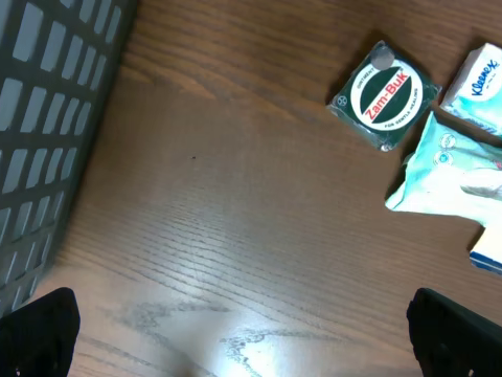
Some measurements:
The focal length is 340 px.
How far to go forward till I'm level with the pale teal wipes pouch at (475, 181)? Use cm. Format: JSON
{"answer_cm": 16}
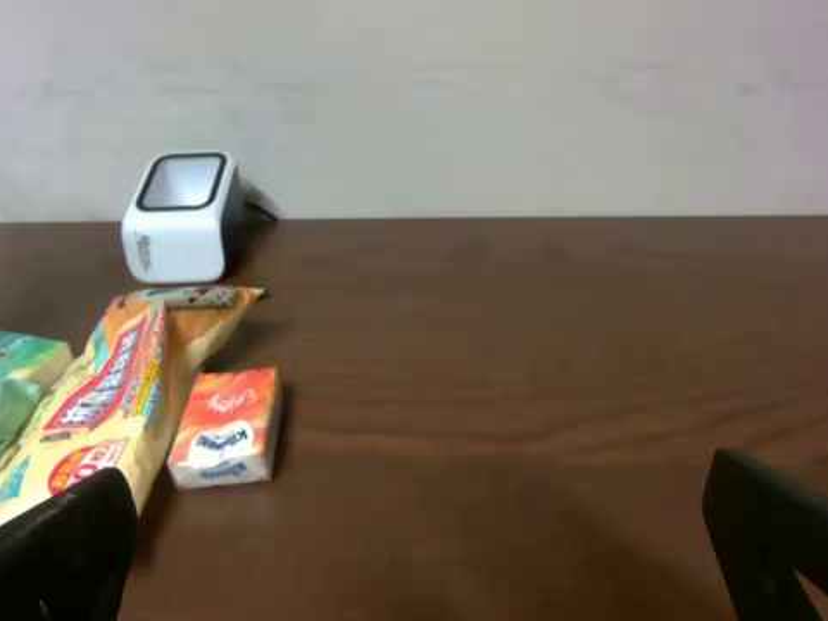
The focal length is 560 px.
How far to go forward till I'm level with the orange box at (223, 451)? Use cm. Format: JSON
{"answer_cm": 16}
